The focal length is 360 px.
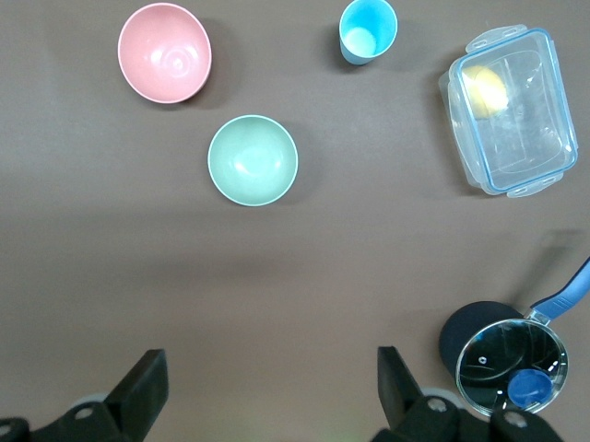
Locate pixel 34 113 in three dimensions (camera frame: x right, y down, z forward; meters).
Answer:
(-0.430, -0.178, 0.578)

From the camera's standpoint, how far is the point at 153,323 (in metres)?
0.641

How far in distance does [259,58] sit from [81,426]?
0.559 meters

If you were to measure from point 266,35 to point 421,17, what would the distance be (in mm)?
240

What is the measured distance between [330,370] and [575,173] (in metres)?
0.536

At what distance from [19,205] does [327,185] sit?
528mm

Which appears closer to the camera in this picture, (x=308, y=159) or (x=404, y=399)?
(x=404, y=399)

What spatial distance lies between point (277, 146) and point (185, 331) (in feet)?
1.202

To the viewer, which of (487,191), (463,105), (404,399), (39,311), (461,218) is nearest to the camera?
(404,399)

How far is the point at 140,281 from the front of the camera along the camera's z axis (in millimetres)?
628

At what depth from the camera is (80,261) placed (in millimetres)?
622

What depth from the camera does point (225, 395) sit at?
66.5cm

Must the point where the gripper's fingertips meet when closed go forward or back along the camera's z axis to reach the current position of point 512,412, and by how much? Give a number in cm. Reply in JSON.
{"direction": "back", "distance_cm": 6.6}

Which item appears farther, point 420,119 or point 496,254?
point 496,254

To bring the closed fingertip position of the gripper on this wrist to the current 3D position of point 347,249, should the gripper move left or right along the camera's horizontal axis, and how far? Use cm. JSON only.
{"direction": "right", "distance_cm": 9.6}

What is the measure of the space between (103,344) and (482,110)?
75.1 centimetres

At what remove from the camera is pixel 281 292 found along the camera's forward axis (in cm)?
62.7

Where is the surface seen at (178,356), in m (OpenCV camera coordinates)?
(-0.218, 0.247, 0.652)

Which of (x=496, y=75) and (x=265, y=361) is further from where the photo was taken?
(x=265, y=361)

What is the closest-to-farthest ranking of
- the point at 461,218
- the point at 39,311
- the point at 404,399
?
the point at 404,399 < the point at 461,218 < the point at 39,311

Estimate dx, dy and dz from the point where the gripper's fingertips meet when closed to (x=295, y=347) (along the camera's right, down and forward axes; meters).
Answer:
(0.007, 0.167, 0.481)

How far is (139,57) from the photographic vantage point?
0.543 meters

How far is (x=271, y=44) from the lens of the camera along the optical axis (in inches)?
21.82

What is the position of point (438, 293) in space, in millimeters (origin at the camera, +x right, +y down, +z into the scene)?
(247, 124, 622)

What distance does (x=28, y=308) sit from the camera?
2.097 ft

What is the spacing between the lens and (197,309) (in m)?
0.635

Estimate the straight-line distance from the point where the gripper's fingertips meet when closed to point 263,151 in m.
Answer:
0.452
